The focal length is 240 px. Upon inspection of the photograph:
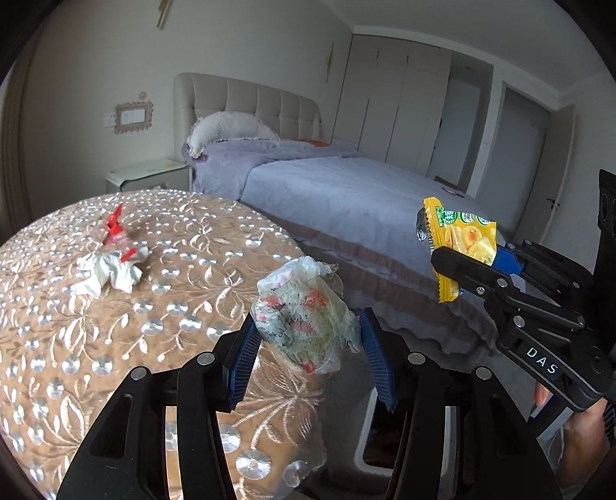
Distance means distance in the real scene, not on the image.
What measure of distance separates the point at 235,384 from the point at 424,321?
39.01 inches

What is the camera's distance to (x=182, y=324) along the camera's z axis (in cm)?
21.5

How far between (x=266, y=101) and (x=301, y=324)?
2.253 meters

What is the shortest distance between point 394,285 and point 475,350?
485mm

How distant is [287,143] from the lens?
1723 millimetres

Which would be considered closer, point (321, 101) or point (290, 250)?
point (290, 250)

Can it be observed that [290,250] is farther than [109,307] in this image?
Yes

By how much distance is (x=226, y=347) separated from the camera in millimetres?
84

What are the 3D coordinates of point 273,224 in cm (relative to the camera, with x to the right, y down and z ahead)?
(-6.8, -6.3, 44.1)

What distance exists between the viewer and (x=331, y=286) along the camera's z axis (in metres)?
0.116

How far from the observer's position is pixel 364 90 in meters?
2.756

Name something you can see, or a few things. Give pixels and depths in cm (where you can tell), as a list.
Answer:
- nightstand (150, 177): 100.9 cm
- crumpled clear plastic wrapper (304, 319)
- white bin (375, 442): 47.8 cm
- round table (116, 346): 16.5 cm
- crumpled white tissue (110, 269): 21.9 cm
- bed (347, 192): 93.1 cm

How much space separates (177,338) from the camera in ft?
0.653

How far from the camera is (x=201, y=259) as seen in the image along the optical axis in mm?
315

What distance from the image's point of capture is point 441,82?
2189mm

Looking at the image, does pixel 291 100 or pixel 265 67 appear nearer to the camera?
pixel 265 67

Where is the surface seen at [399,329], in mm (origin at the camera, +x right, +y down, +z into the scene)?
(409, 327, 991)

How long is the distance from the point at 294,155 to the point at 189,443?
4.965 ft
